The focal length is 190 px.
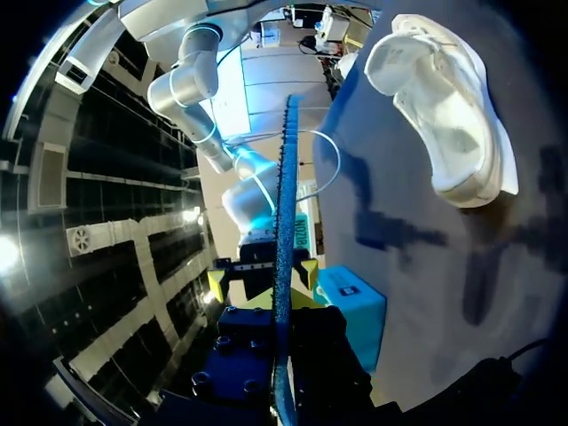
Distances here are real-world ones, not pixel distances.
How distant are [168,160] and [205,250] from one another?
3718mm

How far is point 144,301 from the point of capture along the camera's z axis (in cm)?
370.8

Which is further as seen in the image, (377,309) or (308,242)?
(308,242)

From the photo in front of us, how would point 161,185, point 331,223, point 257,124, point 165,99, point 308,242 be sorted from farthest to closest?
point 161,185, point 257,124, point 308,242, point 331,223, point 165,99

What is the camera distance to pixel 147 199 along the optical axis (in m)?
4.366

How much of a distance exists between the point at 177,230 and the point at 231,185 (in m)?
4.519

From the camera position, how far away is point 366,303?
16.03 inches

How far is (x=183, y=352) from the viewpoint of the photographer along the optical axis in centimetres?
449.1

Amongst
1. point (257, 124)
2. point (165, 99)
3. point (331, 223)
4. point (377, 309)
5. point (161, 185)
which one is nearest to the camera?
point (165, 99)

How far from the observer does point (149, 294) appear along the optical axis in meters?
3.964

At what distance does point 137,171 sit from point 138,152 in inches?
22.84

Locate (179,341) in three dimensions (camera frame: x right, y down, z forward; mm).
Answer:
(-3430, 4142, 4562)

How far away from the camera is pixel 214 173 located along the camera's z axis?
2.150 meters

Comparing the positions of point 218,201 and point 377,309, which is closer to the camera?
point 377,309

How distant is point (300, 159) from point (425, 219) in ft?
6.547

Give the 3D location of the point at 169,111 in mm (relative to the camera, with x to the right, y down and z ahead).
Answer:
(-291, -272, 361)

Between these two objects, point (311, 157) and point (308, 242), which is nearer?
point (308, 242)

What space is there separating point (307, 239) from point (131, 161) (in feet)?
16.291

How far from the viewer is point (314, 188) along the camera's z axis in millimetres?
1808

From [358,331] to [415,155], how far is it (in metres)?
0.431

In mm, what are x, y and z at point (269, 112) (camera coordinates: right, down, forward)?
(-160, -1289, 2045)

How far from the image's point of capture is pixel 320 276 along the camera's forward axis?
671 mm

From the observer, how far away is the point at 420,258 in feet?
0.912
